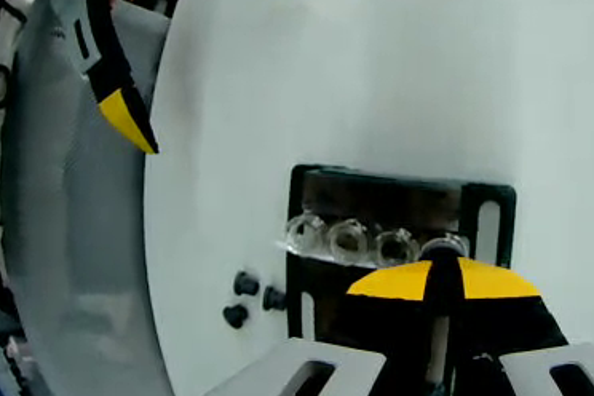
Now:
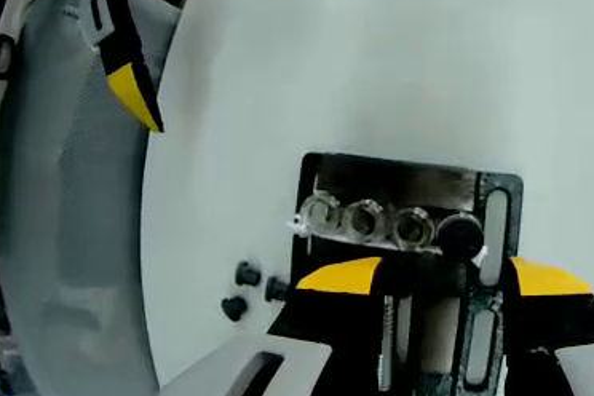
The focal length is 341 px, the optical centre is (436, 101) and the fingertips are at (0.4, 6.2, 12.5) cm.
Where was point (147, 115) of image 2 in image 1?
[141, 138]
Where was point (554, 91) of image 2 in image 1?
[553, 92]
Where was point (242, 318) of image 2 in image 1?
[244, 325]
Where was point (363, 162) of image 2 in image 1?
[347, 179]
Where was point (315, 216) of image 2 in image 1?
[303, 235]
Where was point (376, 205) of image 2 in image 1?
[359, 225]
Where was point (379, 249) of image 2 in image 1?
[366, 269]
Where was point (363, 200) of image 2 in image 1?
[346, 220]
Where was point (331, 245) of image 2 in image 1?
[320, 262]
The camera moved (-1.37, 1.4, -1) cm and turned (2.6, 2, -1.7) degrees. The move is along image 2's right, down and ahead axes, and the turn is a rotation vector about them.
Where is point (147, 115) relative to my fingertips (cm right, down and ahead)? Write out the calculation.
Match in image 1: (141, 138)
Lens distortion: too large to triangulate
Depth ~ 15.1 cm
Right of the camera ~ -17.5 cm
Down from the camera ~ 0.9 cm
From the fingertips = (right, down, depth) - fingertips = (-17.5, 0.9, 15.1) - (0.4, 6.2, 12.5) = (-17.9, -5.3, 2.6) cm
If I closed now, would that point be between the fingertips? no
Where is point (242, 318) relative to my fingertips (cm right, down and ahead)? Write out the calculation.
Match in image 1: (244, 325)
Lens distortion: too large to triangulate
Depth ~ 18.2 cm
Right of the camera ~ -14.2 cm
Down from the camera ~ 15.9 cm
From the fingertips = (right, down, depth) - fingertips = (-14.2, 15.9, 18.2) - (0.4, 6.2, 12.5) = (-14.6, 9.7, 5.7) cm
If I closed now, would that point be between the fingertips? no
